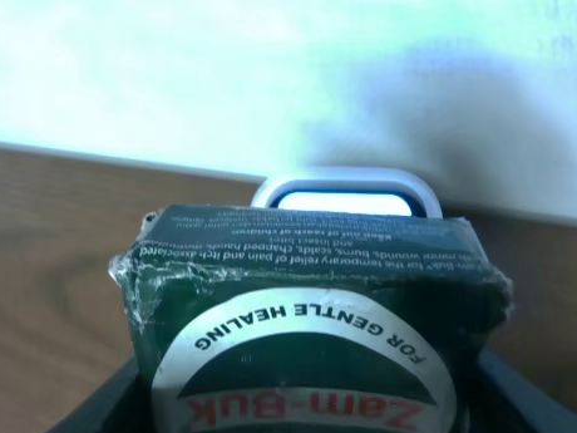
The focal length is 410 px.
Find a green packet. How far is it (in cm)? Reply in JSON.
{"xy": [314, 318], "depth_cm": 6.3}
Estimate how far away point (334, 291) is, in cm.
6.2
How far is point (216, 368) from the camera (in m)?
0.067
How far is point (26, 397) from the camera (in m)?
0.243
